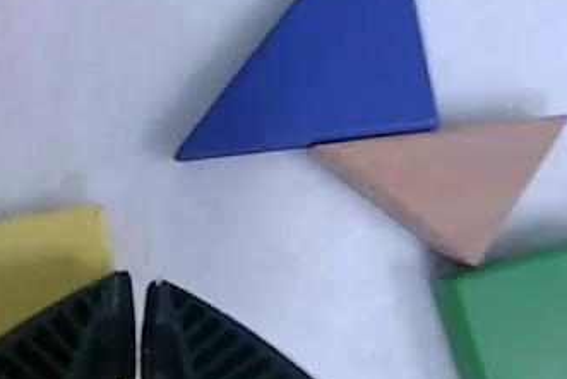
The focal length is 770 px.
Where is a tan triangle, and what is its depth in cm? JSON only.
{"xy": [447, 179], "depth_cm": 14.8}
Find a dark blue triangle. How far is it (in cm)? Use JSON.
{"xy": [328, 50], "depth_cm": 14.8}
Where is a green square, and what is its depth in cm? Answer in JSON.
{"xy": [559, 350], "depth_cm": 14.5}
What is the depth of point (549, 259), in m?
0.147
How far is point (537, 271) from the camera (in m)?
0.146
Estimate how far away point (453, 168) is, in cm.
14.8
